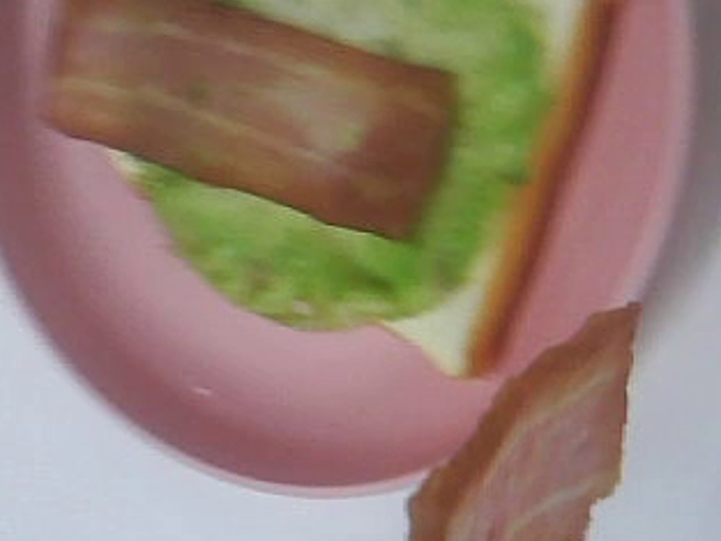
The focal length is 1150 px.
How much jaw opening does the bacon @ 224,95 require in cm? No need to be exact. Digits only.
4

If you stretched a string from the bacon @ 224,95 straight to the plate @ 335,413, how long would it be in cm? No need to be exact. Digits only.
9

